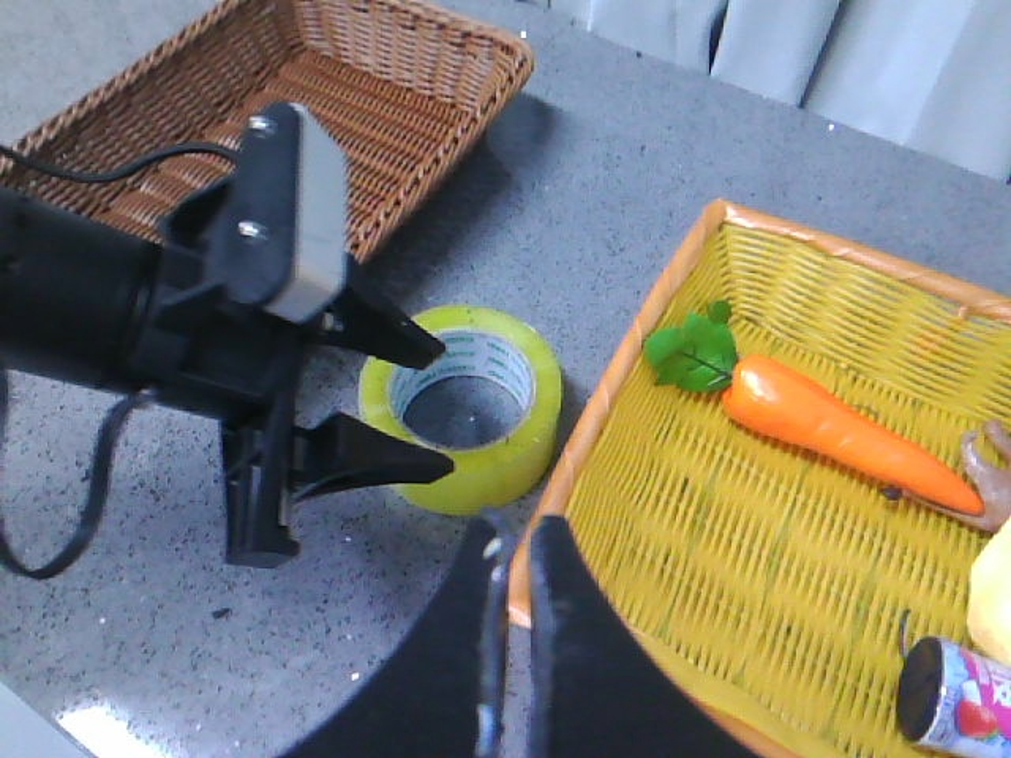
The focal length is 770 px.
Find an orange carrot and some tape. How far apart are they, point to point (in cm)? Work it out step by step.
Orange carrot: pixel (770, 398), depth ≈ 41.7 cm
Tape: pixel (490, 346), depth ≈ 44.3 cm
Gap across the image ≈ 15.4 cm
Depth gap = 44.3 − 41.7 = 2.6 cm
Straight-line distance = √(gap across the image² + depth gap²) = √(15.4² + 2.6²) = 15.6 cm
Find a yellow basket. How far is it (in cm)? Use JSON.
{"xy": [763, 569], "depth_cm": 40.1}
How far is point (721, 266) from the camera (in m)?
0.470
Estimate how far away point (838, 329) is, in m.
0.462
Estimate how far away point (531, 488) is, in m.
0.429
